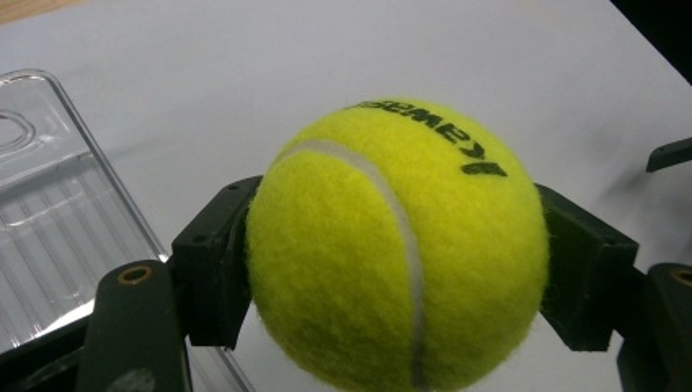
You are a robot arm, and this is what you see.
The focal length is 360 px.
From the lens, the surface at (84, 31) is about 245 mm away.
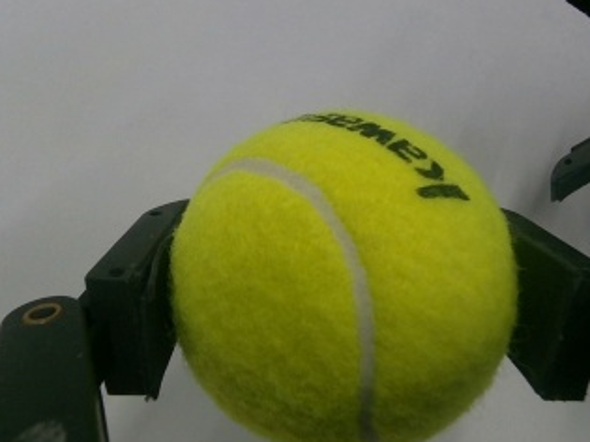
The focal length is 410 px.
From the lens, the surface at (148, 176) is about 172 mm away.
